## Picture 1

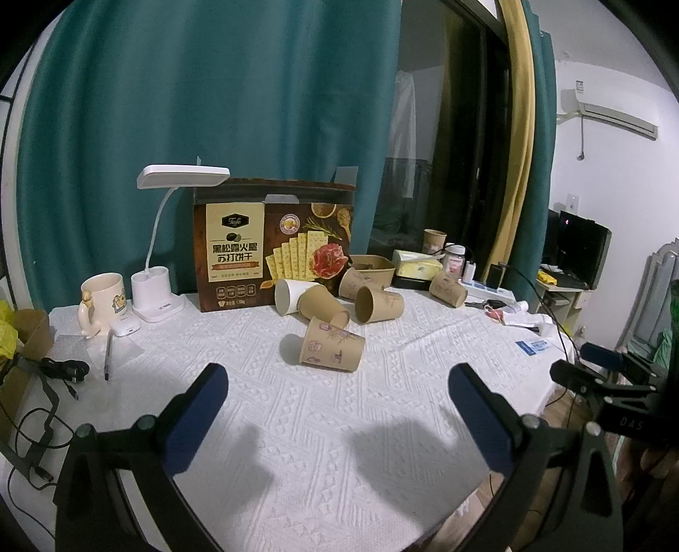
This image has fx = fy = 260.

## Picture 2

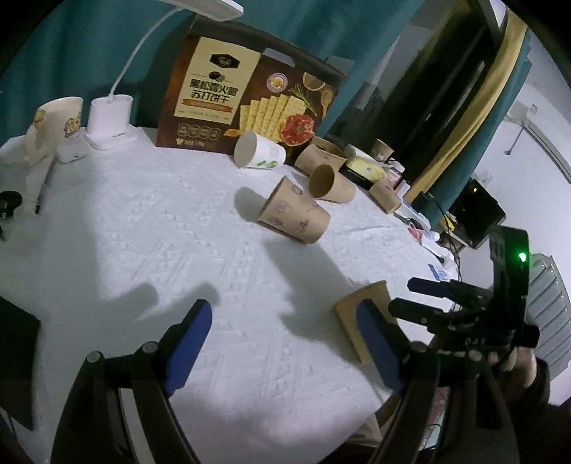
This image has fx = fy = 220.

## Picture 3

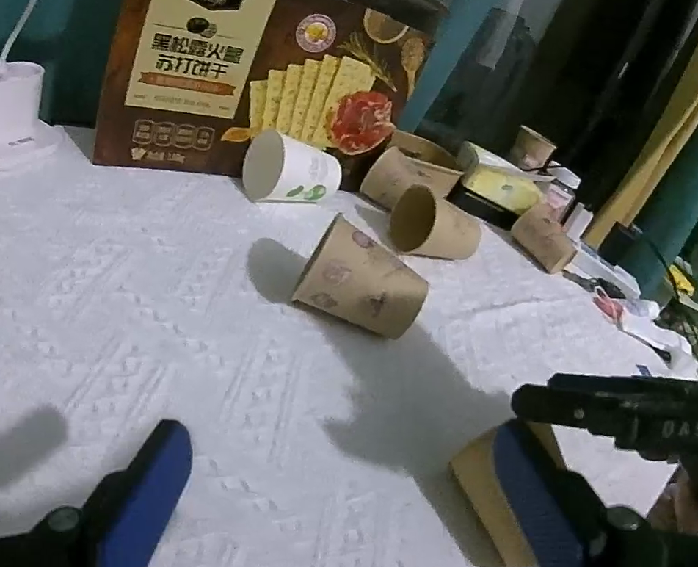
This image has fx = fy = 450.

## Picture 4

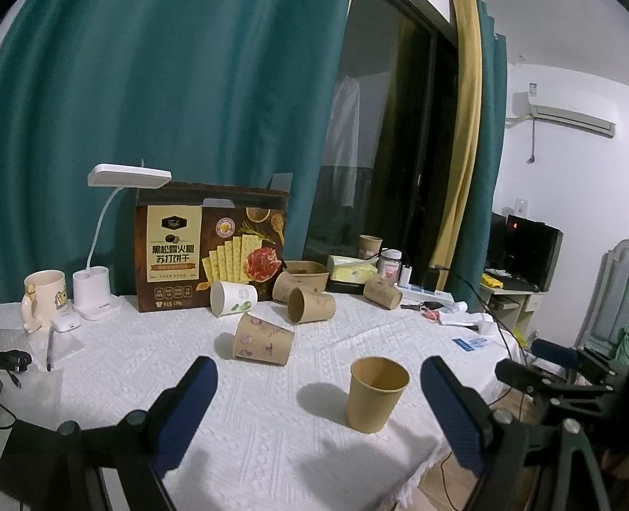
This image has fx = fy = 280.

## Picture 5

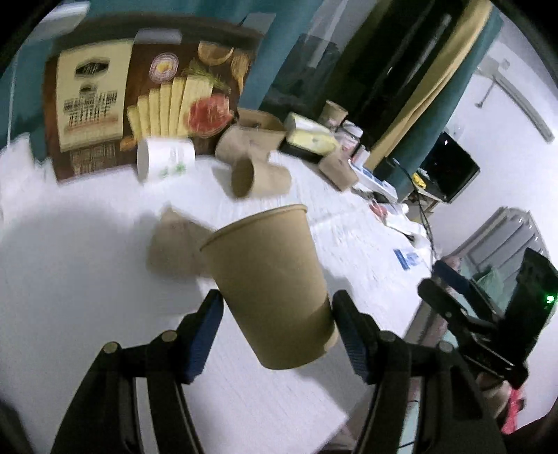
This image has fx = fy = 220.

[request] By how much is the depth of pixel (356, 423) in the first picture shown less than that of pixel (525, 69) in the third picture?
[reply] 95 cm.
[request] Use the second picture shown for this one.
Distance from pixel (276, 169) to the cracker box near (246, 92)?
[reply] Around 18 cm.
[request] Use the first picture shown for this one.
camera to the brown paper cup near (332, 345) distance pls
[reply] Around 35 cm.
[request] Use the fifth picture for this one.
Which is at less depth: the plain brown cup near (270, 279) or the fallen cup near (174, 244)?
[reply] The plain brown cup.
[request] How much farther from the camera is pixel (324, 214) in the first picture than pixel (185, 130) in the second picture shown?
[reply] 20 cm.
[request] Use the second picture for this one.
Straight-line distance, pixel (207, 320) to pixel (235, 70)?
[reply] Around 37 cm.
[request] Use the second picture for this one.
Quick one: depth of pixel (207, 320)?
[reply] Around 11 cm.
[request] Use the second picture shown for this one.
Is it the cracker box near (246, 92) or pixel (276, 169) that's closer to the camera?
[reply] The cracker box near (246, 92).
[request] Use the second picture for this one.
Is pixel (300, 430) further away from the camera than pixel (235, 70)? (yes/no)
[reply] No.
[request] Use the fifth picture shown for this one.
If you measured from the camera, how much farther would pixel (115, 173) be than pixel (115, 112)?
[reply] Around 7 cm.
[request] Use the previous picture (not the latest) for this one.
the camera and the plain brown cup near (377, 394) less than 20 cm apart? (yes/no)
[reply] No.
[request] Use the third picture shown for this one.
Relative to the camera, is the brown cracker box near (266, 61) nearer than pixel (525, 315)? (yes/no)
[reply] Yes.
